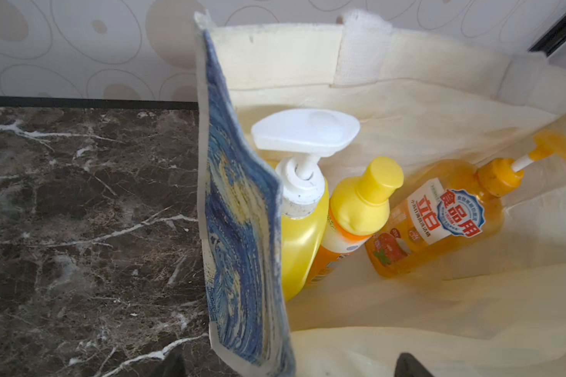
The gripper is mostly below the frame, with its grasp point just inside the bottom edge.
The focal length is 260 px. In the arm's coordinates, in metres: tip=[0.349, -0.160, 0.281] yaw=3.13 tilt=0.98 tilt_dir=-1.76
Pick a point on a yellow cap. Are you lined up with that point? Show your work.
Yellow cap: pixel (381, 180)
Going straight down, the gripper lands at: (235, 366)
Gap right in the image ≈ 0.077 m
Gap up in the image ≈ 0.112 m
Image right, in the arm's axes = (cos(yaw), sin(yaw)) = (cos(3.13), sin(3.13)) = (-1.000, 0.012)
Image up, in the arm's axes = (-sin(yaw), cos(yaw)) = (-0.012, -1.000)
Move = gap right × image right + gap up × image up = 0.077 × (-1.000, 0.012) + 0.112 × (-0.012, -1.000) = (-0.078, -0.111) m
Goal = tip + move = (0.349, -0.160) + (-0.078, -0.111) = (0.271, -0.271) m
Length of the move = √((-0.078)² + (-0.111)²) = 0.136 m
Lined up (within 0.02 m)? 0.136 ≥ 0.02, so no
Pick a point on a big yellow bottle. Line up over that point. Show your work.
Big yellow bottle: pixel (447, 207)
Going straight down, the gripper lands at: (235, 366)
Gap right in the image ≈ 0.210 m
Gap up in the image ≈ 0.148 m
Image right, in the arm's axes = (cos(yaw), sin(yaw)) = (cos(3.13), sin(3.13)) = (-1.000, 0.012)
Image up, in the arm's axes = (-sin(yaw), cos(yaw)) = (-0.012, -1.000)
Move = gap right × image right + gap up × image up = 0.210 × (-1.000, 0.012) + 0.148 × (-0.012, -1.000) = (-0.212, -0.145) m
Goal = tip + move = (0.349, -0.160) + (-0.212, -0.145) = (0.137, -0.305) m
Length of the move = √((-0.212)² + (-0.145)²) = 0.257 m
Lined up before moving (within 0.02 m)? 0.257 ≥ 0.02, so no
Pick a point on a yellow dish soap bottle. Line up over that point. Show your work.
Yellow dish soap bottle: pixel (309, 132)
Going straight down, the gripper lands at: (235, 366)
Gap right in the image ≈ 0.005 m
Gap up in the image ≈ 0.092 m
Image right, in the arm's axes = (cos(yaw), sin(yaw)) = (cos(3.13), sin(3.13)) = (-1.000, 0.012)
Image up, in the arm's axes = (-sin(yaw), cos(yaw)) = (-0.012, -1.000)
Move = gap right × image right + gap up × image up = 0.005 × (-1.000, 0.012) + 0.092 × (-0.012, -1.000) = (-0.006, -0.092) m
Goal = tip + move = (0.349, -0.160) + (-0.006, -0.092) = (0.343, -0.252) m
Length of the move = √((-0.006)² + (-0.092)²) = 0.092 m
Lined up before moving (within 0.02 m)? 0.092 ≥ 0.02, so no
